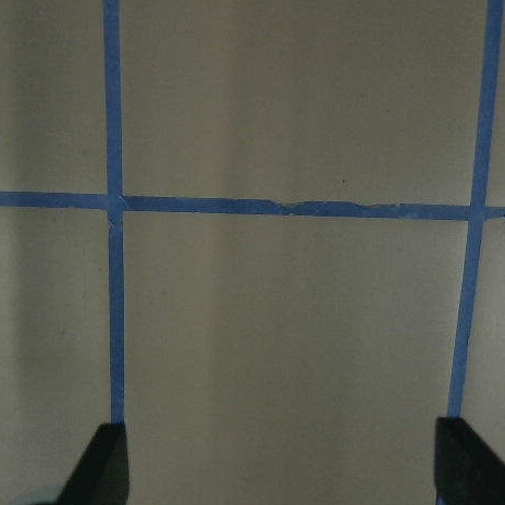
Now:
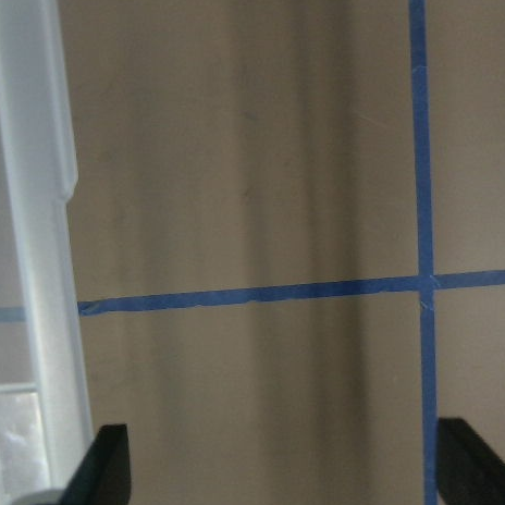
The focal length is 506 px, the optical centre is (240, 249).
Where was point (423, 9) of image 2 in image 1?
out of view
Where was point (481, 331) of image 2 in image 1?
[170, 258]
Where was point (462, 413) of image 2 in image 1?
[150, 339]
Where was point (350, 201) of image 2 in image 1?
[37, 110]
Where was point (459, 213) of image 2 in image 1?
[149, 134]
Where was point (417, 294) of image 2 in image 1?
[105, 213]
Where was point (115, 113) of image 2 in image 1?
out of view
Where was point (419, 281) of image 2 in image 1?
[107, 200]
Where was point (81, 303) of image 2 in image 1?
out of view
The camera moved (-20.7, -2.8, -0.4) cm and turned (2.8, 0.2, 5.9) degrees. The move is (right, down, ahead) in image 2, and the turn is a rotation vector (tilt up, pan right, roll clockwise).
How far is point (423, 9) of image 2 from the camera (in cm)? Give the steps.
Match in image 1: out of view, so can't triangulate
Estimated depth ≈ 30.9 cm
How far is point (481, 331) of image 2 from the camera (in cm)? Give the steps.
Match in image 1: (170, 258)
Lens distortion: small
Corrected for the turn = (170, 258) rotated by (-2.8, -0.2, -5.9) degrees = (171, 290)
Shift in x = 171 - 481 = -310 px
Pixels from centre = 171 - 240 = -69 px
Depth = (focal length * move right - pixels from centre * move ahead) / shift = (506 * (-20.7) - (-69) * (-0.4)) / (-310) = (-10474.2 - 27.6) / (-310) = -10501.8 / (-310) = 33.9 cm
